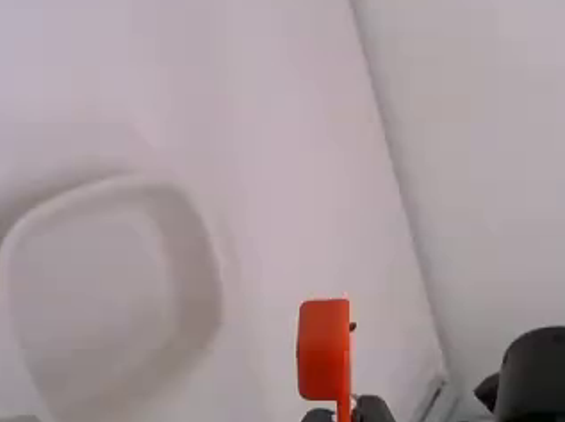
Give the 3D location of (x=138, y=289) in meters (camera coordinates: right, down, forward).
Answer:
(-0.103, 0.056, 0.515)

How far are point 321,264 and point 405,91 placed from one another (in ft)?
1.109

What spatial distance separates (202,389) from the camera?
1.848 ft

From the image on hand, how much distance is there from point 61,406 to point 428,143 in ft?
2.218

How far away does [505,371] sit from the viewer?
0.943ft

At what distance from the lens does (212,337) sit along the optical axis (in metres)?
0.525

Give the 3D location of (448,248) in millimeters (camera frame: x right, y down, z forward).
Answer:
(243, 55, 1004)

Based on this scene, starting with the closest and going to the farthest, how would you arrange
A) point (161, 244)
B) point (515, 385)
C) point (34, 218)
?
point (515, 385), point (34, 218), point (161, 244)

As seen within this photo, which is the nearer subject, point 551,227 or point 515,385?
point 515,385

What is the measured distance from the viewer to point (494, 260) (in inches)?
38.37

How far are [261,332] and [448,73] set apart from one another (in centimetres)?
49.0

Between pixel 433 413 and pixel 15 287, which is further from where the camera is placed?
pixel 433 413

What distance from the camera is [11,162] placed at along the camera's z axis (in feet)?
1.467

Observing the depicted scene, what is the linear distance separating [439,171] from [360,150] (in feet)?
0.446

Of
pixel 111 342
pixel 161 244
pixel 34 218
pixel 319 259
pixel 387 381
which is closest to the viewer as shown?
pixel 34 218

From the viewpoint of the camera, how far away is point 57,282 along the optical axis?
1.497 feet

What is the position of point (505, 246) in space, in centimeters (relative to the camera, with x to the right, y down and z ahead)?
(31.5, 5.0, 96.2)

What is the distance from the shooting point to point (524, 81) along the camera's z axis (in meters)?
0.896

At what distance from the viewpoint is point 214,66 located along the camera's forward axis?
660 millimetres

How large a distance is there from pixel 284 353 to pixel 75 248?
10.50 inches

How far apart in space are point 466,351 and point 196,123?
604 mm

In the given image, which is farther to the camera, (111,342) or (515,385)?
(111,342)

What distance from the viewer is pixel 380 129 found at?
999 mm
